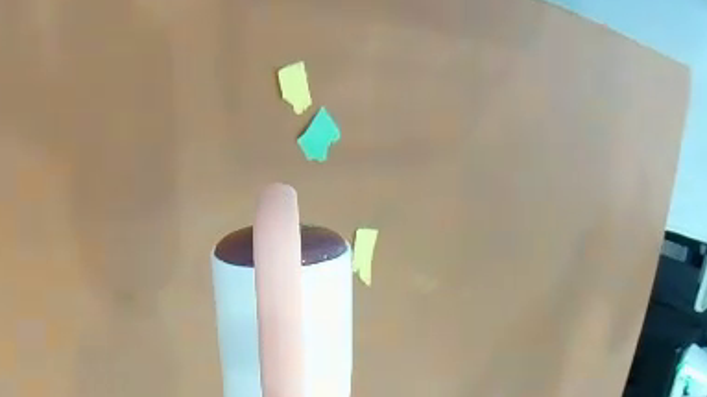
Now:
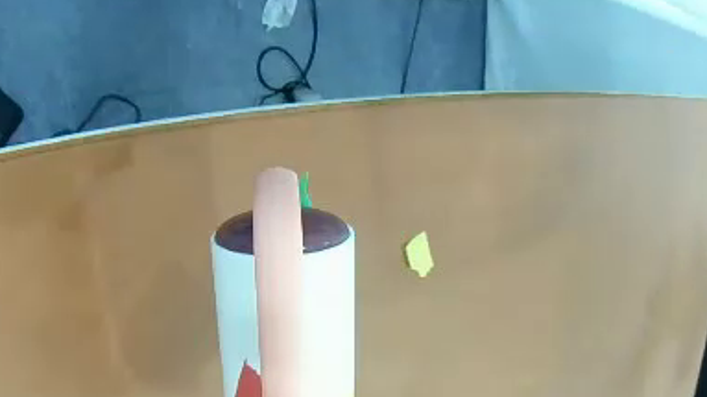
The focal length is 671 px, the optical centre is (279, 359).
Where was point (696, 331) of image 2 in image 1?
[634, 299]
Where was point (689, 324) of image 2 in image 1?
[626, 287]
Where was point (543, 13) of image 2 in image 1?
out of view
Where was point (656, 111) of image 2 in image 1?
[596, 39]
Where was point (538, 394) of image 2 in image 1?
[443, 303]
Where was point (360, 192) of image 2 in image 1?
[228, 3]
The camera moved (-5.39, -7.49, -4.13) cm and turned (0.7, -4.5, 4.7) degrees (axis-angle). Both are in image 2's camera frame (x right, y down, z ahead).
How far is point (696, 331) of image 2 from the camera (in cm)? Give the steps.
Match in image 1: (634, 299)
Lens distortion: too large to triangulate
Depth: about 83.9 cm
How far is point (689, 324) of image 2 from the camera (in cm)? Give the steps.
Match in image 1: (626, 287)
Lens distortion: too large to triangulate
Depth: about 79.7 cm
